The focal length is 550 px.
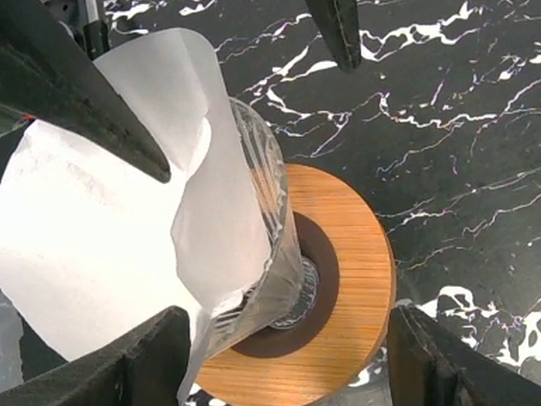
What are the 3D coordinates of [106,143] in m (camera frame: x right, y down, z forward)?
(-0.045, -0.016, 0.157)

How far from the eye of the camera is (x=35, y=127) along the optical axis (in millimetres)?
190

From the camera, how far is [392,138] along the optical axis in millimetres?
373

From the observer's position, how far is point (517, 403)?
0.246 feet

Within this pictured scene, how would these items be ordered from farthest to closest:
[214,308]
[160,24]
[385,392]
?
[160,24] → [385,392] → [214,308]

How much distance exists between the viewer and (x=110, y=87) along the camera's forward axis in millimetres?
167

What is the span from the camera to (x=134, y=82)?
17.7cm

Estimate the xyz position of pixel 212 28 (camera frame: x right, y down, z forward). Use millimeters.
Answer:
(-45, -139, 464)

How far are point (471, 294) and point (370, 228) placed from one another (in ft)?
0.485

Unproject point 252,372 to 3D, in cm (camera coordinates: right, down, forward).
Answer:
(-0.7, 6.6, 21.1)

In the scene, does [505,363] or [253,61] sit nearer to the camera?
[505,363]

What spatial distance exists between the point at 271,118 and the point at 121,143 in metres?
0.266

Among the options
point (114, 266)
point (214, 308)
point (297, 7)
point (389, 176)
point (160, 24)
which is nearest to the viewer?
point (214, 308)

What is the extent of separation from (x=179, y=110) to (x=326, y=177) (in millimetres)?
76

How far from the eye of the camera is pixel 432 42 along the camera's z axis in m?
0.383

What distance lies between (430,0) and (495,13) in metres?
0.046

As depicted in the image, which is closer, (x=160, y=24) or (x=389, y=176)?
(x=389, y=176)

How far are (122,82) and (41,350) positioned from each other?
1.080 feet

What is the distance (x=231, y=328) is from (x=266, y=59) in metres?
0.326

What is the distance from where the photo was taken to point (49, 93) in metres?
0.139

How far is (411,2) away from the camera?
0.399m

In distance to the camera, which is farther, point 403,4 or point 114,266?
point 403,4

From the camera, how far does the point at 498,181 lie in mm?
337
